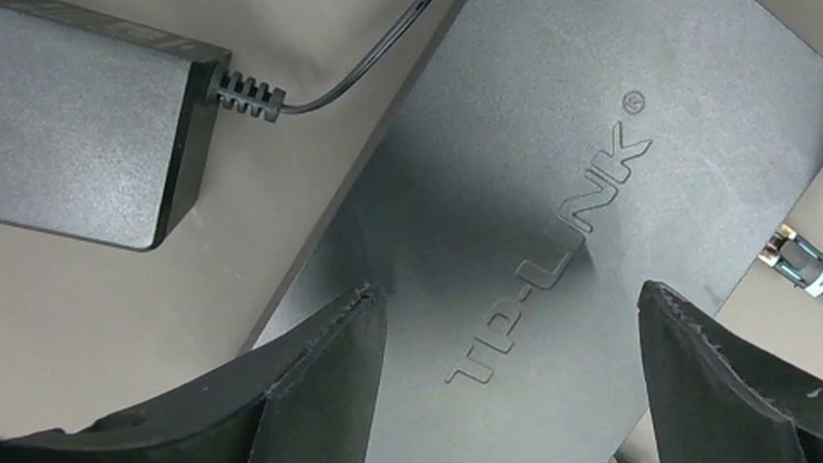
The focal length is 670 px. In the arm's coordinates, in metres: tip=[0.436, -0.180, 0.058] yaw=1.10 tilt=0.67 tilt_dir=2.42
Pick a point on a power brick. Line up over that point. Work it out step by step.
Power brick: pixel (75, 114)
Spot straight below the gripper: (501, 284)
Error right in the image ≈ -0.085 m
Error up in the image ≈ 0.042 m
Image right, in the arm's axes = (cos(yaw), sin(yaw)) = (cos(1.10), sin(1.10)) = (0.454, 0.891)
Image up, in the arm's axes = (-sin(yaw), cos(yaw)) = (-0.891, 0.454)
Move = error right × image right + error up × image up = -0.085 × (0.454, 0.891) + 0.042 × (-0.891, 0.454) = (-0.076, -0.057) m
New position = tip + move = (0.436, -0.180) + (-0.076, -0.057) = (0.360, -0.237) m
Length of the move = √((-0.076)² + (-0.057)²) = 0.095 m
Already lined up (within 0.02 m)? 0.095 ≥ 0.02, so no
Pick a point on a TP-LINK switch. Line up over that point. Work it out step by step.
TP-LINK switch: pixel (616, 95)
Spot straight below the gripper: (501, 284)
Error right in the image ≈ 0.027 m
Error up in the image ≈ 0.044 m
Image right, in the arm's axes = (cos(yaw), sin(yaw)) = (cos(1.10), sin(1.10)) = (0.454, 0.891)
Image up, in the arm's axes = (-sin(yaw), cos(yaw)) = (-0.891, 0.454)
Move = error right × image right + error up × image up = 0.027 × (0.454, 0.891) + 0.044 × (-0.891, 0.454) = (-0.027, 0.044) m
New position = tip + move = (0.436, -0.180) + (-0.027, 0.044) = (0.409, -0.136) m
Length of the move = √((-0.027)² + 0.044²) = 0.052 m
Already lined up (within 0.02 m)? 0.052 ≥ 0.02, so no
